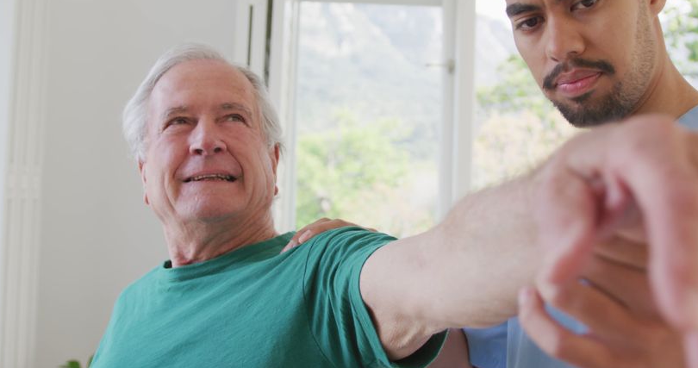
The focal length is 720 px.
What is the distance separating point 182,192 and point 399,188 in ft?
5.27

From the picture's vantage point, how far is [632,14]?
3.67 feet

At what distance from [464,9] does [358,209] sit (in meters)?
0.86

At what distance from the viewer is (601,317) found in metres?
0.40

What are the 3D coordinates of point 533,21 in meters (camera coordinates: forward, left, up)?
(1.15, -0.30, 0.26)

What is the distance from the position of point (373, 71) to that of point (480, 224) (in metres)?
2.34

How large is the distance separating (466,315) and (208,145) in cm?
77

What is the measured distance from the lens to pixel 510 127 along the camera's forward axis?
3148 millimetres

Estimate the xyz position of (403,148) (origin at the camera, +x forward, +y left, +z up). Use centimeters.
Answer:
(284, -22, 14)

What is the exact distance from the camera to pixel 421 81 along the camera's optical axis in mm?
2828

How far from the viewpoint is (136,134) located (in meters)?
1.43

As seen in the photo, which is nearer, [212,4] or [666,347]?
[666,347]

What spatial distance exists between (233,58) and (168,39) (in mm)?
402

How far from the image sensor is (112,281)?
2.68 metres

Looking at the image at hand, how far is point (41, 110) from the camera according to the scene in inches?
95.7

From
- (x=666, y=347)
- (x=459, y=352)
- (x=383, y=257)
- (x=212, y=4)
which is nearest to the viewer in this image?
(x=666, y=347)

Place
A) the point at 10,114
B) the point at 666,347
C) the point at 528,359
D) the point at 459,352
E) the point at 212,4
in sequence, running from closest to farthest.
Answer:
the point at 666,347 < the point at 528,359 < the point at 459,352 < the point at 10,114 < the point at 212,4

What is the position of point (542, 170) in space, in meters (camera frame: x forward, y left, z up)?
(0.47, -0.13, 0.01)

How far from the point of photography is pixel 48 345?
2.67 m

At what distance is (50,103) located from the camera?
2.70 metres

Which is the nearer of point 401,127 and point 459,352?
point 459,352

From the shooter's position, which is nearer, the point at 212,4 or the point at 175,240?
the point at 175,240

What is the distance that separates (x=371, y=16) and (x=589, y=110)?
181cm
